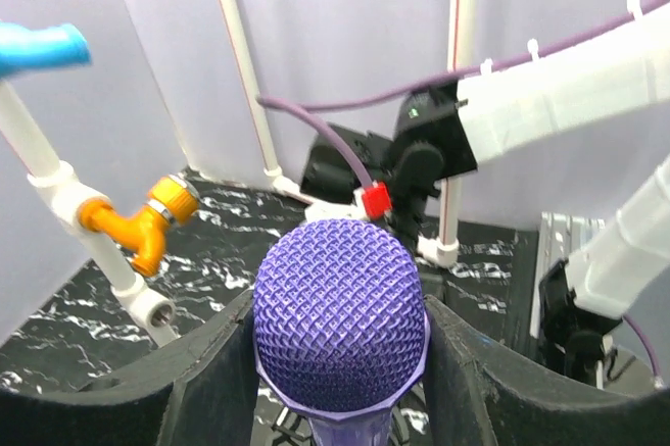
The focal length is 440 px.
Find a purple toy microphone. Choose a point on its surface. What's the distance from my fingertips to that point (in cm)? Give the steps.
Where the fingertips would meet: at (341, 301), depth ≈ 14.9 cm
Purple toy microphone: at (339, 305), depth ≈ 11.2 cm
Forward = object depth - fingertip depth = 11.2 - 14.9 = -3.7 cm
Right of the fingertips ≈ 0.0 cm
Down from the fingertips ≈ -0.3 cm
Distance = sqrt(forward^2 + right^2 + down^2) = sqrt((-3.7)^2 + 0.0^2 + (-0.3)^2) = 3.7 cm
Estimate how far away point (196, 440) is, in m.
0.08
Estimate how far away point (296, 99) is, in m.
0.76
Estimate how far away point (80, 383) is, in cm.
60.0
